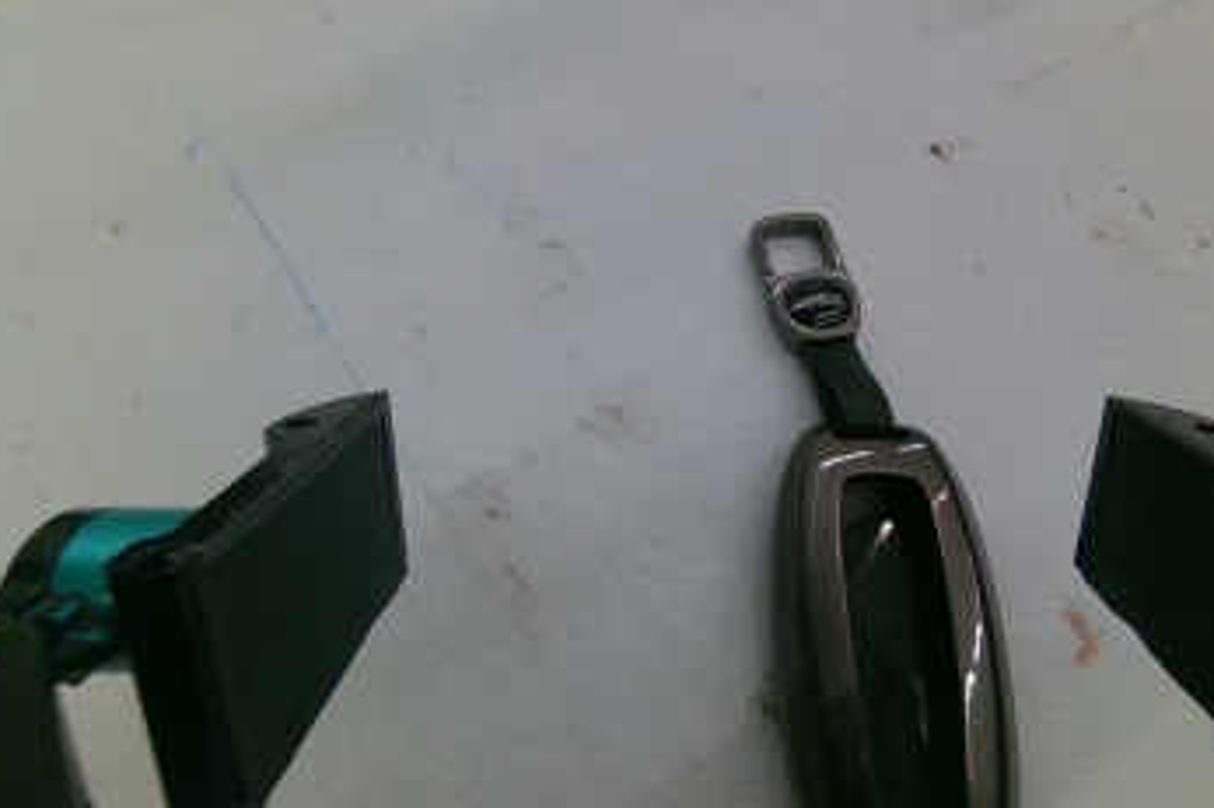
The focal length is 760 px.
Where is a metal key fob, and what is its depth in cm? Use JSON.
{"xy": [890, 641], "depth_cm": 14.2}
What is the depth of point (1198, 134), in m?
0.229
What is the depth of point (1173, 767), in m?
0.138
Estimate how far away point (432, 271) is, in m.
0.201
